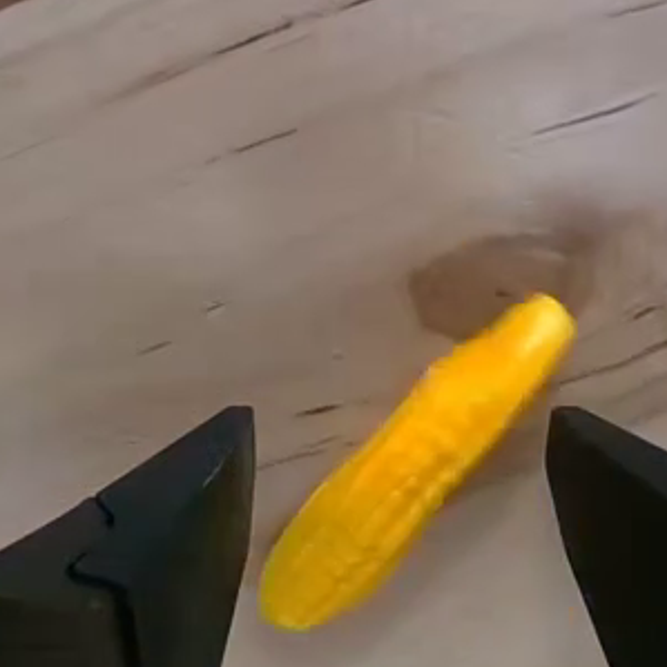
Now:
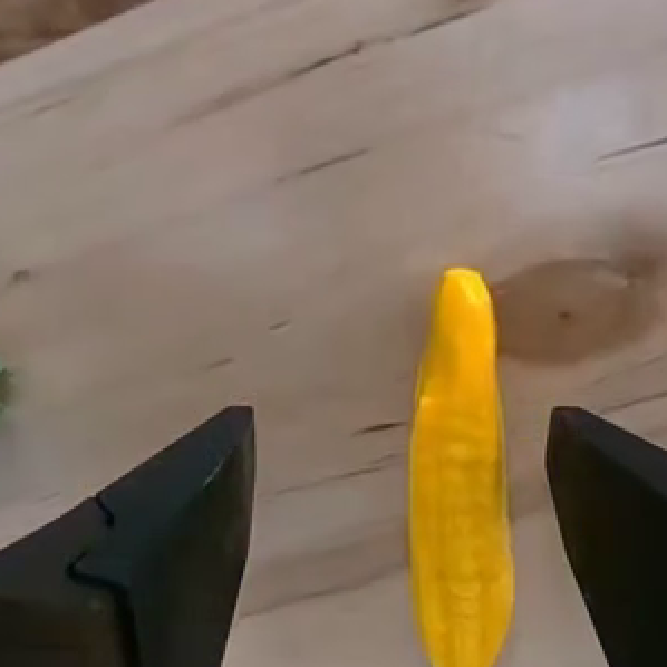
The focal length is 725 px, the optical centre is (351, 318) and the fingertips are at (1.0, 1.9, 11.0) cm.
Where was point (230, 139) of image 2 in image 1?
[160, 119]
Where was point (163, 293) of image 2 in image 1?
[96, 278]
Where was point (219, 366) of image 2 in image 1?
[154, 351]
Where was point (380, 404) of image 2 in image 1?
[319, 386]
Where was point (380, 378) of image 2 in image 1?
[317, 360]
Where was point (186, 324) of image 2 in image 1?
[120, 309]
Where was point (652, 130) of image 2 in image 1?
[583, 105]
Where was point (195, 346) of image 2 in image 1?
[130, 332]
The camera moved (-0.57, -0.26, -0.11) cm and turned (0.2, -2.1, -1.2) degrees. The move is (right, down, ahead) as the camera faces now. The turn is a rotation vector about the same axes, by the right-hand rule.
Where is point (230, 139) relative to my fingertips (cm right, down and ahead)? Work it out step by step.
Match in image 1: (160, 119)
Lens distortion: small
Corrected for the turn = (160, 119) rotated by (-0.2, 2.1, 1.2) degrees = (192, 120)
Shift in x = 192 - 230 = -38 px
Pixels from centre = 192 - 351 = -159 px
Depth = (focal length * move right - pixels from centre * move ahead) / shift = (725 * (-0.57) - (-159) * (-0.11)) / (-38) = (-413.25 - 17.49) / (-38) = -430.74 / (-38) = 11.3 cm
Right of the camera = (x - centre x) * depth / focal length = (230 - 351) * 11.3 / 725 = -1.9 cm
Down from the camera = (y - centre y) * depth / focal length = (139 - 318) * 11.3 / 725 = -2.8 cm
Offset = (right, down, depth) - fingertips = (-1.9, -2.8, 11.3) - (1.0, 1.9, 11.0) = (-2.9, -4.7, 0.3) cm
Between the fingers? no
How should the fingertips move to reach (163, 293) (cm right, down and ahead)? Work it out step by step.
Match in image 1: (96, 278)
Lens distortion: small
Corrected for the turn = (96, 278) rotated by (-0.2, 2.1, 1.2) degrees = (126, 276)
Shift in x = 126 - 163 = -37 px
Pixels from centre = 126 - 351 = -225 px
Depth = (focal length * move right - pixels from centre * move ahead) / shift = (725 * (-0.57) - (-225) * (-0.11)) / (-37) = (-413.25 - 24.75) / (-37) = -438 / (-37) = 11.8 cm
Right of the camera = (x - centre x) * depth / focal length = (163 - 351) * 11.8 / 725 = -3.1 cm
Down from the camera = (y - centre y) * depth / focal length = (293 - 318) * 11.8 / 725 = -0.4 cm
Offset = (right, down, depth) - fingertips = (-3.1, -0.4, 11.8) - (1.0, 1.9, 11.0) = (-4.1, -2.3, 0.8) cm
Between the fingers? no
